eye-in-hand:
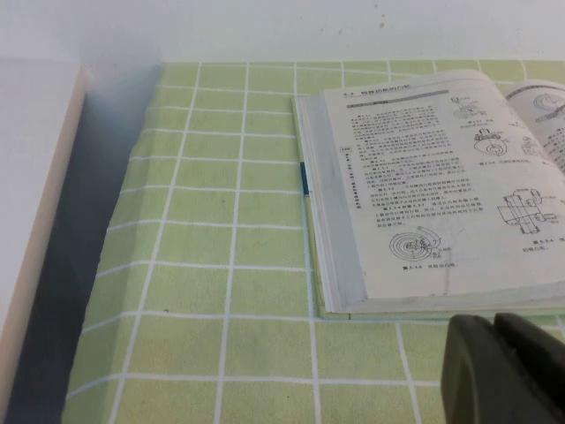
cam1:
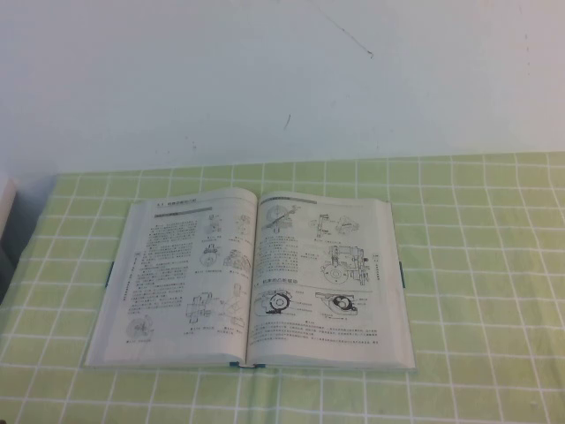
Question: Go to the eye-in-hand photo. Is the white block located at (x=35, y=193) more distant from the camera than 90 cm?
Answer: no

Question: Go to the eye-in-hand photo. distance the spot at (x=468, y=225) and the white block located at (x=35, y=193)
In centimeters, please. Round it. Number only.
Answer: 29

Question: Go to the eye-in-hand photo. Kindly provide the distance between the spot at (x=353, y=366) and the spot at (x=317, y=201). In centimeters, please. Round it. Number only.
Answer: 14

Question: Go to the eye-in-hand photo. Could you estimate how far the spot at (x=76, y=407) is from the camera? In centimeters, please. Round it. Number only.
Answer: 26

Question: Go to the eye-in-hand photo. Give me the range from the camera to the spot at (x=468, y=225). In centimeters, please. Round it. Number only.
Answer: 34

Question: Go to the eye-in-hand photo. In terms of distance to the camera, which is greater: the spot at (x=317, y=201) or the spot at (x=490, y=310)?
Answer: spot at (x=317, y=201)

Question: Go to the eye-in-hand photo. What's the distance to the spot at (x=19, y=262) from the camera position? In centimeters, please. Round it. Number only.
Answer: 33

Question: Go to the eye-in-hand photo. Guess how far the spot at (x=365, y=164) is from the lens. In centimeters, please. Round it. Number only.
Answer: 41

